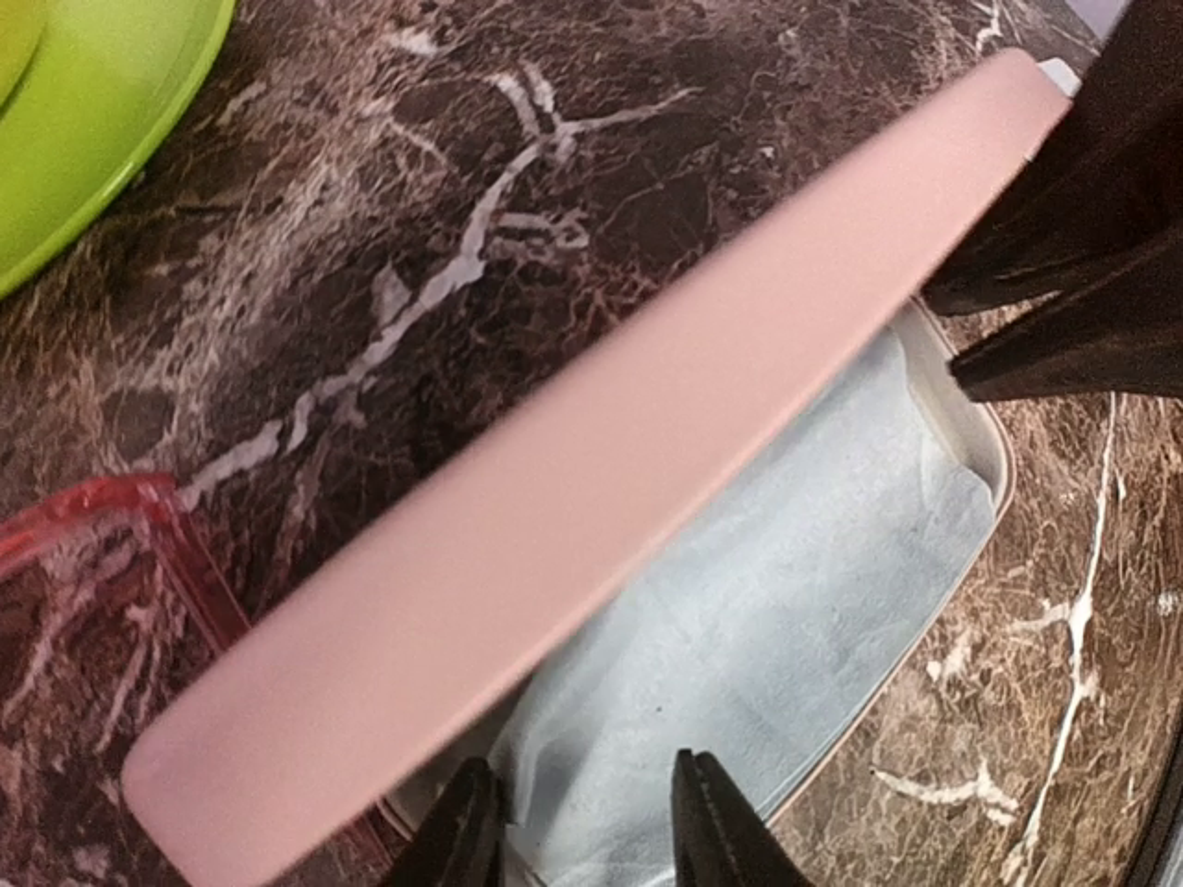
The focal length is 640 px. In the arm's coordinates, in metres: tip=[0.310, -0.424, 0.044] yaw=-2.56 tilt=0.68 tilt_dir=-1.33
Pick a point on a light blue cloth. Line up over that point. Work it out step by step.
Light blue cloth: pixel (766, 627)
Going straight down, the gripper lands at: (561, 749)
Offset right in the image ≈ 0.044 m
Offset up in the image ≈ 0.021 m
Image right, in the arm's axes = (cos(yaw), sin(yaw)) = (cos(-2.56), sin(-2.56)) = (-0.836, -0.549)
Image up, in the arm's axes = (-sin(yaw), cos(yaw)) = (0.549, -0.836)
Move = offset right · image right + offset up · image up = 0.044 · (-0.836, -0.549) + 0.021 · (0.549, -0.836) = (-0.025, -0.042) m
Goal = tip + move = (0.310, -0.424) + (-0.025, -0.042) = (0.285, -0.466) m
Length of the move = √((-0.025)² + (-0.042)²) = 0.049 m
Already lined up (within 0.02 m)? 0.049 ≥ 0.02, so no
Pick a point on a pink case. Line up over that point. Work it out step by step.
Pink case: pixel (487, 568)
Going straight down, the gripper lands at: (561, 749)
Offset right in the image ≈ -0.021 m
Offset up in the image ≈ 0.034 m
Image right, in the arm's axes = (cos(yaw), sin(yaw)) = (cos(-2.56), sin(-2.56)) = (-0.836, -0.549)
Image up, in the arm's axes = (-sin(yaw), cos(yaw)) = (0.549, -0.836)
Move = offset right · image right + offset up · image up = -0.021 · (-0.836, -0.549) + 0.034 · (0.549, -0.836) = (0.036, -0.017) m
Goal = tip + move = (0.310, -0.424) + (0.036, -0.017) = (0.346, -0.441) m
Length of the move = √(0.036² + (-0.017)²) = 0.040 m
Already lined up (within 0.02 m)? 0.040 ≥ 0.02, so no
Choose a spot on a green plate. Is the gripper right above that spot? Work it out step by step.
Green plate: pixel (117, 72)
Going straight down, the gripper lands at: (561, 749)
Offset right in the image ≈ -0.115 m
Offset up in the image ≈ 0.149 m
Image right, in the arm's axes = (cos(yaw), sin(yaw)) = (cos(-2.56), sin(-2.56)) = (-0.836, -0.549)
Image up, in the arm's axes = (-sin(yaw), cos(yaw)) = (0.549, -0.836)
Move = offset right · image right + offset up · image up = -0.115 · (-0.836, -0.549) + 0.149 · (0.549, -0.836) = (0.178, -0.061) m
Goal = tip + move = (0.310, -0.424) + (0.178, -0.061) = (0.488, -0.485) m
Length of the move = √(0.178² + (-0.061)²) = 0.188 m
Lined up (within 0.02 m)? 0.188 ≥ 0.02, so no
